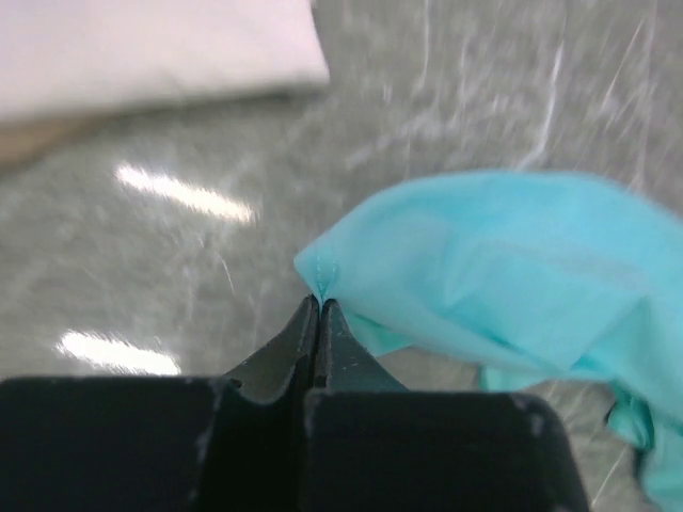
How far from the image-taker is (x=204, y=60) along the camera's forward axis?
24.0 centimetres

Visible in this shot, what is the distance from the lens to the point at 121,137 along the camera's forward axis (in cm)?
27.4

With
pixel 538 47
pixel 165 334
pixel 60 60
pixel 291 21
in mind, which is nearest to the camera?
pixel 60 60

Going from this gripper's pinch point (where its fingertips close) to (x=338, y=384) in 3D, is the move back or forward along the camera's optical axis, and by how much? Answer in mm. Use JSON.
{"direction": "back", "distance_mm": 74}

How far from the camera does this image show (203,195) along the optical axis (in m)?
0.29

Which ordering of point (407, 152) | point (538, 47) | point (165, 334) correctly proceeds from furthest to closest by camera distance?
point (538, 47) → point (407, 152) → point (165, 334)

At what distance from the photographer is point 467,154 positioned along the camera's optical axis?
340 millimetres

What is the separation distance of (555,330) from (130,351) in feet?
0.89

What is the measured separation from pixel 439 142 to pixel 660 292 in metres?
0.18

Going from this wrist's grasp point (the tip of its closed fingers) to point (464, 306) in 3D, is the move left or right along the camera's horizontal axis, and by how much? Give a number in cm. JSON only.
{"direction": "right", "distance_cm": 7.7}

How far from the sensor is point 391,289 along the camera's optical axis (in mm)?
229

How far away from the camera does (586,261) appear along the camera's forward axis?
0.25m

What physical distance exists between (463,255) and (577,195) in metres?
0.08

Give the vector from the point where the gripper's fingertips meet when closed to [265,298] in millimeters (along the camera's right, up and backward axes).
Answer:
(-48, -11, -150)

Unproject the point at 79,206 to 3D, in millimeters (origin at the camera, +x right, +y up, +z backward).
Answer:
(-169, 34, -268)

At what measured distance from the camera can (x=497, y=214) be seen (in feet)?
0.81

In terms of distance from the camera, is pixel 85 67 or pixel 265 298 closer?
pixel 85 67

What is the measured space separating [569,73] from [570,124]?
45 millimetres

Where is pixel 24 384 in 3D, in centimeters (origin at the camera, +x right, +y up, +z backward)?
(-2.6, -1.0, -3.4)

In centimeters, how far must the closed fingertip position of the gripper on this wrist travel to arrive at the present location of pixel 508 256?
14.0

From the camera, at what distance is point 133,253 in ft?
0.91

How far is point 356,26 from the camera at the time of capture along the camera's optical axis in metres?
0.32

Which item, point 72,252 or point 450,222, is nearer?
point 450,222

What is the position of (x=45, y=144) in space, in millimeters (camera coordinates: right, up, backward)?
(-180, 70, -253)

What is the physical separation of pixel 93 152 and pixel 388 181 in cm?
20.6

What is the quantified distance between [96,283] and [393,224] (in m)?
0.20

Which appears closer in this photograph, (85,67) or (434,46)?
(85,67)
